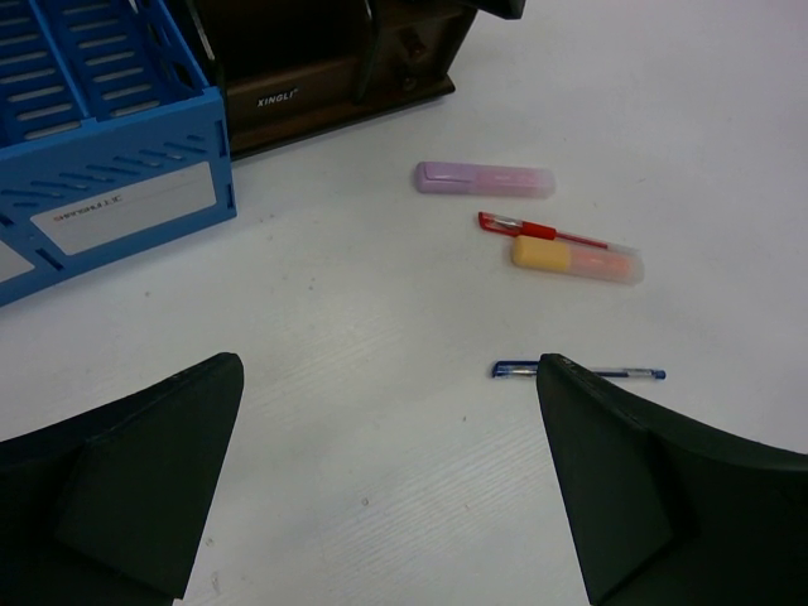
Prompt: From the tips of the fingers, how far is it to the pink highlighter at (484, 179)? Reply in plain English.
Response: Straight-line range from the fingertips to the pink highlighter at (484, 179): 26.8 cm.

Prompt: Can you confirm the blue pen at (510, 370) lies to the right of the end effector? Return a boolean.
Response: true

Prompt: Looking at this photo, what's the depth of the blue pen at (510, 370)? Reply in plain English.
Response: The blue pen at (510, 370) lies at roughly 35.5 cm from the camera.

Prompt: how far ahead along the gripper direction is the tray at (328, 89)
Reply in plain English.
Response: The along-axis distance from the fingertips to the tray at (328, 89) works out to 25.2 cm.

Prompt: Left or right: where is the tray at (328, 89) relative to the jaws? Reply in plain English.
Response: Relative to my fingers, the tray at (328, 89) is on my left.

